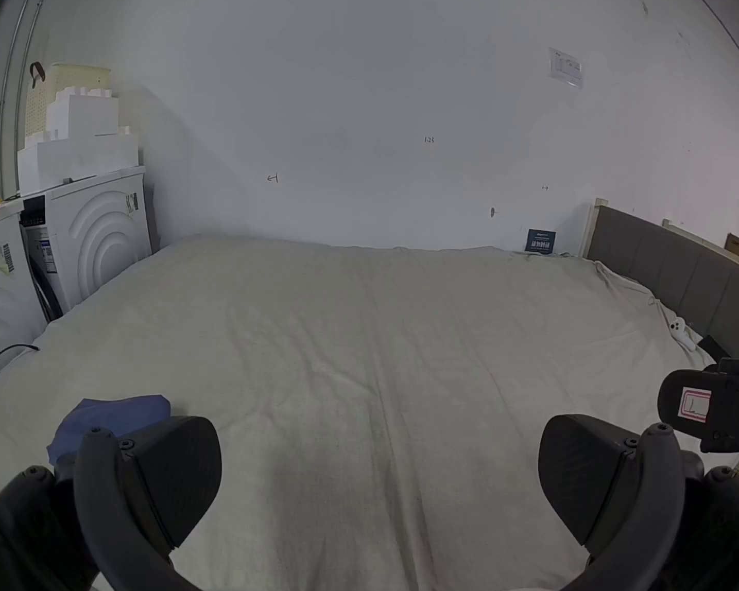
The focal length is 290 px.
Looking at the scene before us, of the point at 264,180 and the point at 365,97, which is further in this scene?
the point at 264,180

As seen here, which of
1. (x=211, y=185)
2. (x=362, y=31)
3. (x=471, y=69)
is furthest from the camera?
(x=211, y=185)

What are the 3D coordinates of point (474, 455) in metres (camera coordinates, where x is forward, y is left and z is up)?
(0.371, -0.150, -0.237)

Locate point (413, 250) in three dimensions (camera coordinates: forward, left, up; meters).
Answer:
(1.172, -0.181, 0.183)

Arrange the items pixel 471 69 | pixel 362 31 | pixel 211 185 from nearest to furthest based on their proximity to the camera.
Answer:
pixel 362 31
pixel 471 69
pixel 211 185

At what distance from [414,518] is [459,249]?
1181mm

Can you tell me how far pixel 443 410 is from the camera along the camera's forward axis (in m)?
0.449

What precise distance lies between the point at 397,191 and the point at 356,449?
104.2 centimetres

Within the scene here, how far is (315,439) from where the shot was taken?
1.273ft

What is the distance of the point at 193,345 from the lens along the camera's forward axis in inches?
20.81

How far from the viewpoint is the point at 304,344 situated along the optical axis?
1.891 feet

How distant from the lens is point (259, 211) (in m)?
1.184

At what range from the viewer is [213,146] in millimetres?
1041

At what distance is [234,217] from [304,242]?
0.345 meters

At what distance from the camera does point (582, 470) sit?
0.059 m

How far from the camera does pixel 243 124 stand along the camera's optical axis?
1.010m

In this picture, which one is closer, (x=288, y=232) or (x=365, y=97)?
(x=365, y=97)

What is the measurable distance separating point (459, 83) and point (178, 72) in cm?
125.2

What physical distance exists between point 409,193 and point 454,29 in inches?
30.70

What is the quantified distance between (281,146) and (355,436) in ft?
3.638

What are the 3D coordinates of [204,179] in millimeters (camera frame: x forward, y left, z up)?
(1103, 743, 503)

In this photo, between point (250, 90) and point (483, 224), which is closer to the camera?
point (250, 90)

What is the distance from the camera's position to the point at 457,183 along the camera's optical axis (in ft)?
3.834
